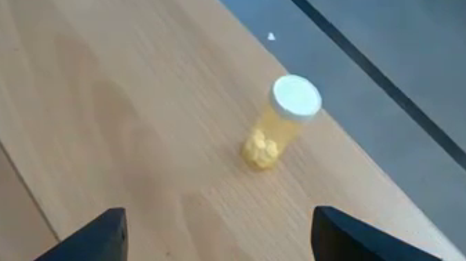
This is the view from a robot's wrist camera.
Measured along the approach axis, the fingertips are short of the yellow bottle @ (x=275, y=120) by 135 millimetres.
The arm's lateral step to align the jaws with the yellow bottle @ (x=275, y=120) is 39 millimetres to the right.
